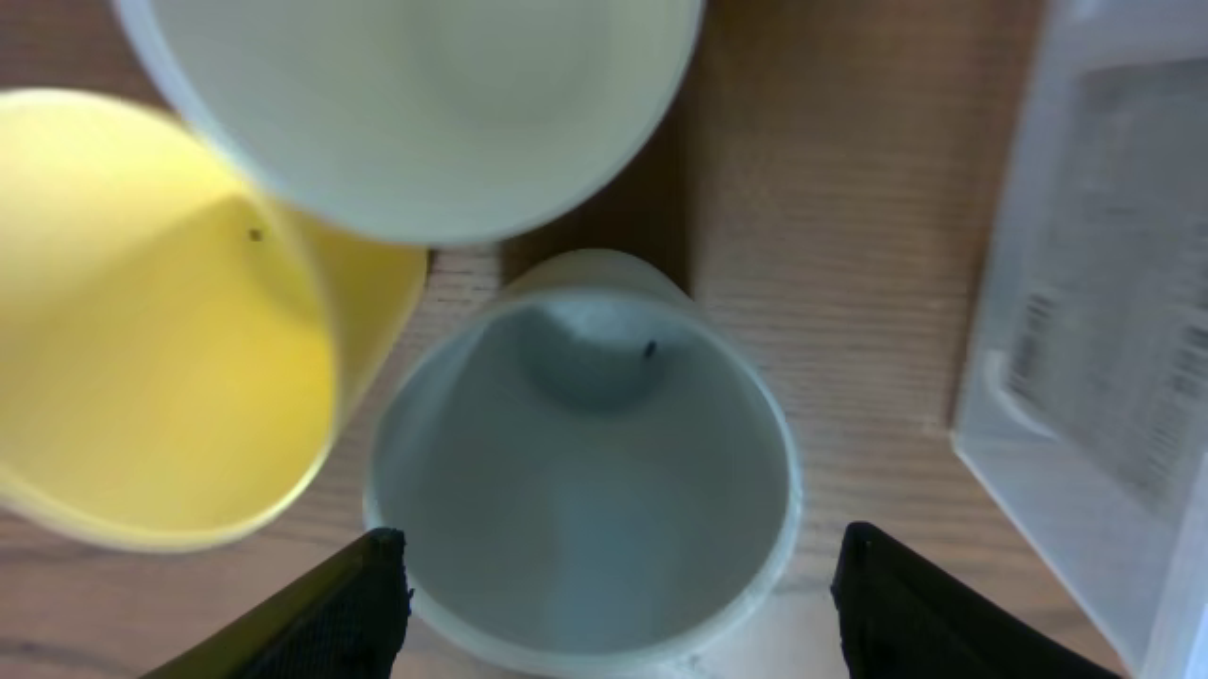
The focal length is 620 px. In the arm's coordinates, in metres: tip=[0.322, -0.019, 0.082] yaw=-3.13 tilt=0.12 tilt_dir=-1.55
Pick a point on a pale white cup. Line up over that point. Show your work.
Pale white cup: at (459, 72)
Where the gripper would land: (606, 348)
Offset right in the picture ≈ -0.039 m
Offset up in the picture ≈ 0.076 m
Picture right, in the arm's axes = (cos(yaw), sin(yaw)) = (cos(-3.13), sin(-3.13)) = (-1.000, -0.012)
Picture up, in the arm's axes = (-sin(yaw), cos(yaw)) = (0.012, -1.000)
Move = offset right · picture right + offset up · picture up = -0.039 · (-1.000, -0.012) + 0.076 · (0.012, -1.000) = (0.040, -0.076) m
New position = tip + move = (0.322, -0.019) + (0.040, -0.076) = (0.362, -0.095) m
Length of the move = √(0.040² + (-0.076)²) = 0.086 m
Lined up before moving (within 0.02 m)? 0.086 ≥ 0.02, so no
